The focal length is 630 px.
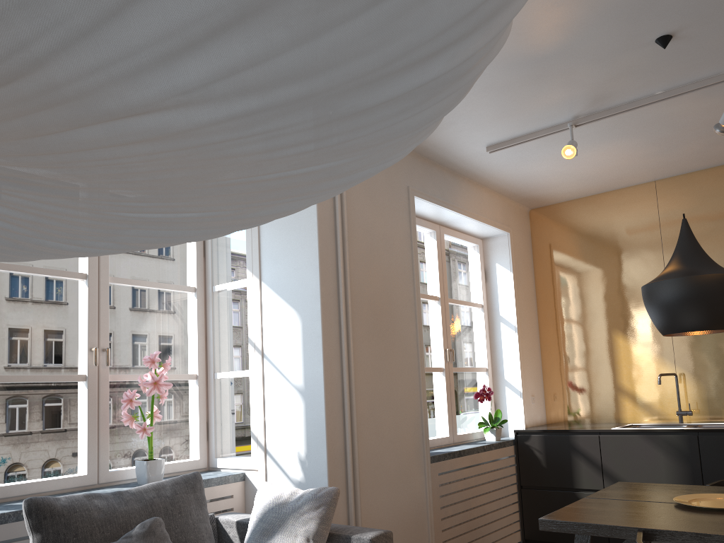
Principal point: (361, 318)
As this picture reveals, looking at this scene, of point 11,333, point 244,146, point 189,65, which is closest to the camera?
point 189,65

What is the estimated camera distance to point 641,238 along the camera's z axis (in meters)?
5.01

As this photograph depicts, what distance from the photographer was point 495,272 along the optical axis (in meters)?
5.26

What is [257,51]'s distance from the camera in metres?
0.47

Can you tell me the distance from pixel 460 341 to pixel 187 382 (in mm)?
22853

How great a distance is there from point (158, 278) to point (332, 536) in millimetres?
51680

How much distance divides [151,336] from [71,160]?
52676mm

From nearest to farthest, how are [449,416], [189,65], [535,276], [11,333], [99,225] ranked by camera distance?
[189,65] < [99,225] < [449,416] < [535,276] < [11,333]

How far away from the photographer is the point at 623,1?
2.61m

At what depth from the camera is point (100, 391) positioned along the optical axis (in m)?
3.26

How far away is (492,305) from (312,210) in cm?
240

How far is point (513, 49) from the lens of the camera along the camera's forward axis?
116 inches

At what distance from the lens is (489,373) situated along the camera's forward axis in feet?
17.0

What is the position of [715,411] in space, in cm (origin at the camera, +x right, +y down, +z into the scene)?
(260, 69, 460)

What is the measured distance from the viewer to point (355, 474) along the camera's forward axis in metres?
3.29

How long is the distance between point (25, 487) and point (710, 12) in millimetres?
3747

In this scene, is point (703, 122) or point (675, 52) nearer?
point (675, 52)

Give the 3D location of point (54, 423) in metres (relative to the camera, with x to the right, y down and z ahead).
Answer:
(-23.10, 7.85, 46.91)

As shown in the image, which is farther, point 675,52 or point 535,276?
point 535,276

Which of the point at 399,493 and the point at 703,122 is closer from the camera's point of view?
the point at 399,493

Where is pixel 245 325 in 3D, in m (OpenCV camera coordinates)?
(-10.53, 0.64, 56.62)

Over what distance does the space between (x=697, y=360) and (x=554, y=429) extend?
3.94ft

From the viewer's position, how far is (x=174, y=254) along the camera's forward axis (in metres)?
52.1
